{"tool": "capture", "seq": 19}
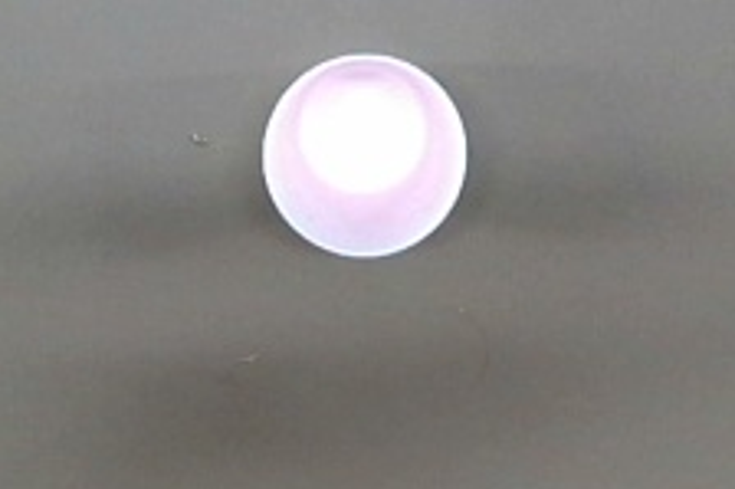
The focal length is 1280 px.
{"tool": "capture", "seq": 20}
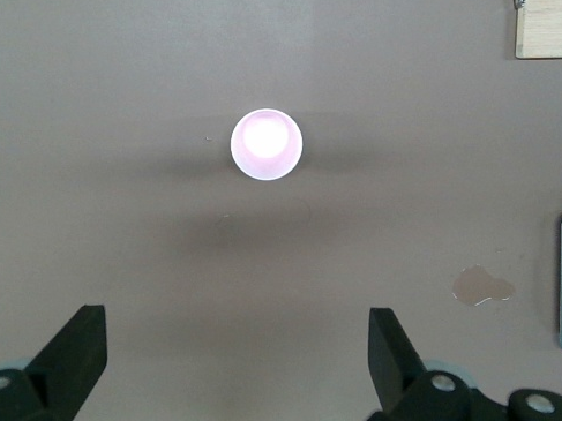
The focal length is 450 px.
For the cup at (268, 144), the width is 8cm.
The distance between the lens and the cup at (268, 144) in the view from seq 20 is 55cm.
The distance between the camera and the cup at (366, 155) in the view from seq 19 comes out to 55cm.
